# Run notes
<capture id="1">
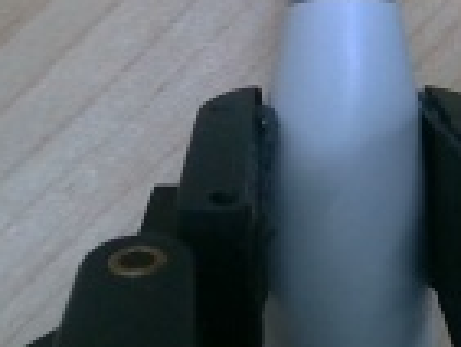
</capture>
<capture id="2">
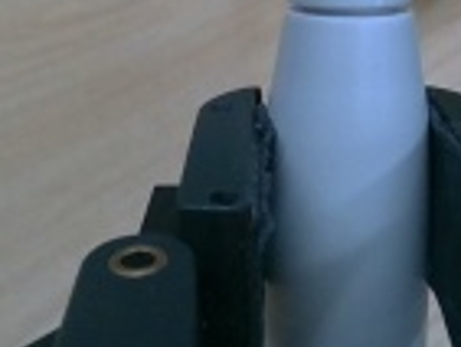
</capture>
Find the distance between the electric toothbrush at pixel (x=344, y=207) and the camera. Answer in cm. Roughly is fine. Roughly 9cm from the viewpoint.
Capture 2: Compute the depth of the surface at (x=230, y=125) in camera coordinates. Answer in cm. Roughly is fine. 9cm or so.
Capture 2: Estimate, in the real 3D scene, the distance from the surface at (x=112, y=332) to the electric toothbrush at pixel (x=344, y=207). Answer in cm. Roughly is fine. Somewhere around 4cm.
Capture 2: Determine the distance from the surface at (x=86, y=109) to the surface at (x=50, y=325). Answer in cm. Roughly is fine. roughly 8cm
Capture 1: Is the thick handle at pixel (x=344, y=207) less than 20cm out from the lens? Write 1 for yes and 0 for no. 1
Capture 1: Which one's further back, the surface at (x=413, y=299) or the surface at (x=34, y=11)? Probably the surface at (x=34, y=11).
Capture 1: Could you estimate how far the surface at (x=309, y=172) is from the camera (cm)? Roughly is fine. It's about 9cm away.
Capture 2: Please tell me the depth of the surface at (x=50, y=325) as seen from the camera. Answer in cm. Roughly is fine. Its depth is about 23cm.
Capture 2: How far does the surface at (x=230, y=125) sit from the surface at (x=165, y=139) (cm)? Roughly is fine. I get 16cm.
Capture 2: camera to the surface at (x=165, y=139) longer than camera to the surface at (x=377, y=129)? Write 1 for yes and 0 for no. 1
